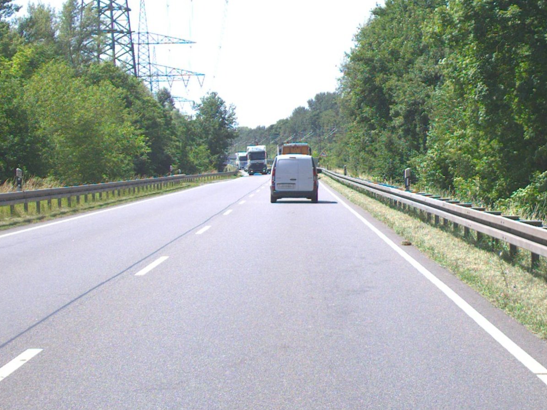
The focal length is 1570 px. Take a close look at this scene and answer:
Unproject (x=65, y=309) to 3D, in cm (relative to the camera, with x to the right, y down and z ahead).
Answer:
(-207, 103, 1561)

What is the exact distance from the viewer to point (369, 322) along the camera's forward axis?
14588 millimetres

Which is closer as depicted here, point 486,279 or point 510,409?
point 510,409

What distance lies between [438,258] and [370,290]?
6130 millimetres

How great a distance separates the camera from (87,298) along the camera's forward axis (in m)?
16.9

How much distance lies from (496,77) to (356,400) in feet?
111

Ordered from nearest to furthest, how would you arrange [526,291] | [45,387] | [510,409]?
[510,409]
[45,387]
[526,291]

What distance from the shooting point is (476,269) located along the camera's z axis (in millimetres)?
20819

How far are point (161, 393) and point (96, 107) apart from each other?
219ft

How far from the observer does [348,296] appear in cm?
1723

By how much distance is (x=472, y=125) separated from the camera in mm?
58089

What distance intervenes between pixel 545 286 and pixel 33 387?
27.1 ft

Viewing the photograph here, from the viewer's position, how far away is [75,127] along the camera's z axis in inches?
2905

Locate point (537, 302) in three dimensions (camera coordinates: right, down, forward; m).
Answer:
(2.67, 0.99, 15.80)

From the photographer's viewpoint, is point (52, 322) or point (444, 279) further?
point (444, 279)

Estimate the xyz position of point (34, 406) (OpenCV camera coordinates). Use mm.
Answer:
(-1453, 1219, 9607)

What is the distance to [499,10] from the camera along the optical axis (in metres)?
39.6

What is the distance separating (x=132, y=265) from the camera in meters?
22.0

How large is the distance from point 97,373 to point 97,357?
37.3 inches

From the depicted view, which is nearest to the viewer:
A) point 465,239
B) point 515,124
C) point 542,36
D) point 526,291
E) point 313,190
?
point 526,291

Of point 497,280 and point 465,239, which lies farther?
point 465,239

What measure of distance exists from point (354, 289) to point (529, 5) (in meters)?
22.5

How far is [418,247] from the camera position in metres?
26.5
